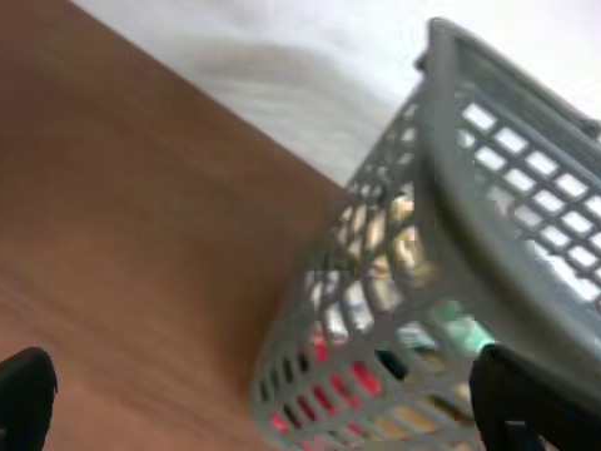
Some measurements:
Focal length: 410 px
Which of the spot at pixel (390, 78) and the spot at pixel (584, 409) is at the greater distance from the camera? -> spot at pixel (390, 78)
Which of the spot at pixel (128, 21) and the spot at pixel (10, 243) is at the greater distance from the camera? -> spot at pixel (128, 21)
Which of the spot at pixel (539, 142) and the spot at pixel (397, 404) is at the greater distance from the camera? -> spot at pixel (539, 142)
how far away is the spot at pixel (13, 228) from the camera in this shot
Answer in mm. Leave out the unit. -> 325
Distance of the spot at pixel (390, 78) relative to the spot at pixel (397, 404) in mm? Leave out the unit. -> 417
